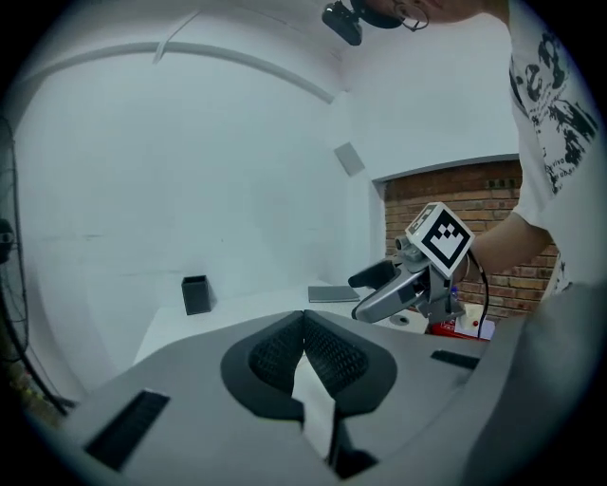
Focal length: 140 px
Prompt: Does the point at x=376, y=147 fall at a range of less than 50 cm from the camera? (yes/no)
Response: no

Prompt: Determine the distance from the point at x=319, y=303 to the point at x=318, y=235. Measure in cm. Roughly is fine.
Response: around 41 cm

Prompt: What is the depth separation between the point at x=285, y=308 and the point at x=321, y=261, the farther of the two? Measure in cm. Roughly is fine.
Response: around 36 cm

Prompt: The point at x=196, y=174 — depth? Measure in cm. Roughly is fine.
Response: around 47 cm

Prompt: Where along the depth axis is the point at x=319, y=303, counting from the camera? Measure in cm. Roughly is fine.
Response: around 56 cm

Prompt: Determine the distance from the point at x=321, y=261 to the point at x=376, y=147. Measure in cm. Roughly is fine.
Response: around 90 cm

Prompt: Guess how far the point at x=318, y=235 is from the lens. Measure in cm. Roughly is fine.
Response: around 85 cm

